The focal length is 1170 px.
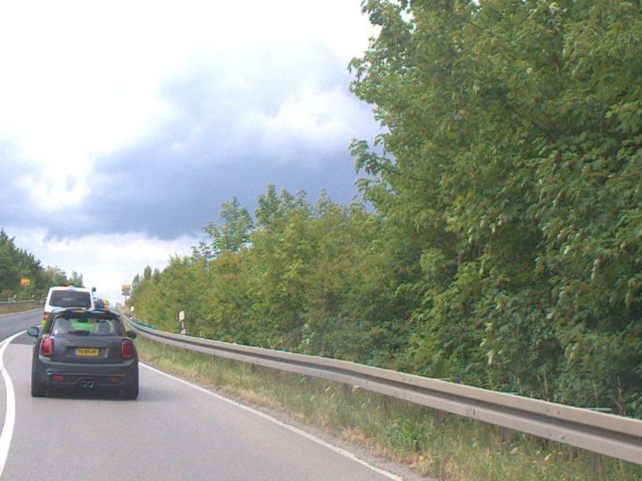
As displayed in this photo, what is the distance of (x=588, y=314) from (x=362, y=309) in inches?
395

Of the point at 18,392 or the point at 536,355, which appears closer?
the point at 536,355

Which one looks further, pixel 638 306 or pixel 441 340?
pixel 441 340

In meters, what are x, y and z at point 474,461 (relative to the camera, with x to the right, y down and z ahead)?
(1.31, 1.80, 10.08)

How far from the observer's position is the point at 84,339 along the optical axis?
1779cm

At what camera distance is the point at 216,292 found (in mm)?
34010

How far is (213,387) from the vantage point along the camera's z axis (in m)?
21.8

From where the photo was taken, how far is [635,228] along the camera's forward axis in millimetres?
11559

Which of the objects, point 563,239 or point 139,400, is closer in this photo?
point 563,239

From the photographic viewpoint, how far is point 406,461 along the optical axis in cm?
1156

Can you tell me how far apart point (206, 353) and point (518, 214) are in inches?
592

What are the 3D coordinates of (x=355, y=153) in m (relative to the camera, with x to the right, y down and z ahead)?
(0.55, -1.35, 19.23)

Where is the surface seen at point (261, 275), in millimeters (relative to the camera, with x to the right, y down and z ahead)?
(-1540, 868, 29789)

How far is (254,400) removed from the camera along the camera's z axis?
740 inches

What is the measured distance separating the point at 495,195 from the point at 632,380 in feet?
12.8

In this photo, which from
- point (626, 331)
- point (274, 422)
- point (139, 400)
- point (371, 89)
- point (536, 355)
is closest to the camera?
point (626, 331)

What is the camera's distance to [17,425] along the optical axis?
1411cm

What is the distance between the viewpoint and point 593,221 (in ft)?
40.2

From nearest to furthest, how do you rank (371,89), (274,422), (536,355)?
(536,355)
(274,422)
(371,89)

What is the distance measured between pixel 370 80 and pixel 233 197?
20.7 meters

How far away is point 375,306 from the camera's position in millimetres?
24037

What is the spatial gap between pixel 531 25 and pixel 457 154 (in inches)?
200

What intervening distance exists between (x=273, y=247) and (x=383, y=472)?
1581 cm
